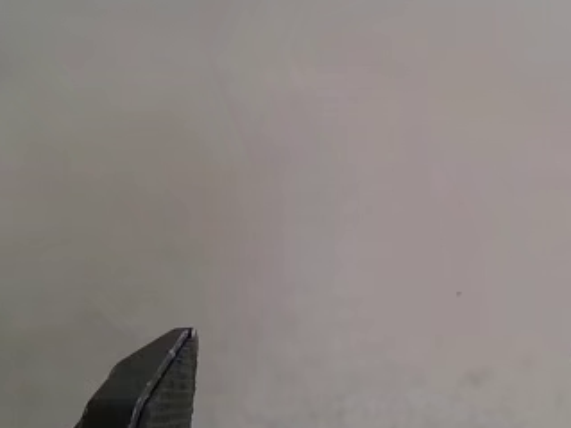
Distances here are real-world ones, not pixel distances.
Please determine how far apart the spot at pixel (450, 221) and the spot at pixel (382, 188) are.
0.036m.
What's the 3D distance the spot at pixel (290, 321) to the spot at pixel (398, 201)?
0.083m.
Camera distance of the spot at pixel (382, 188)?
0.302m.
is the camera less than 0.49m away from the spot at pixel (348, 421)
(yes/no)
Yes.
